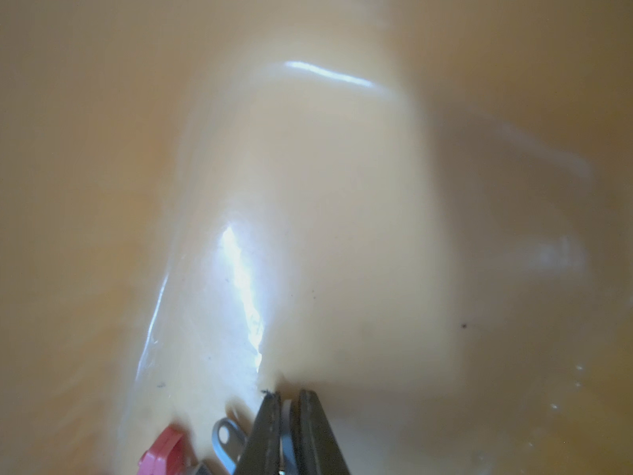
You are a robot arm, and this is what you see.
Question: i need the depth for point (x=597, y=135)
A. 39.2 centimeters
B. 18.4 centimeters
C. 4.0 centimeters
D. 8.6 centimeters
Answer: D.

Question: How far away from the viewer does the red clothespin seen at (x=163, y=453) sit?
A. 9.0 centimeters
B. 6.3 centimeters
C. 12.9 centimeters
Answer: A.

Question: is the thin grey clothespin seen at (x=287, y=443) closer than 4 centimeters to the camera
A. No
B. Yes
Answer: A.

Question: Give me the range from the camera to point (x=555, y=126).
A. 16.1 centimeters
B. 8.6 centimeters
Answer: B.

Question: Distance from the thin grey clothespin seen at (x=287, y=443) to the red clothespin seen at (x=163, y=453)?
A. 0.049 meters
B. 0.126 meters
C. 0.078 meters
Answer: A.

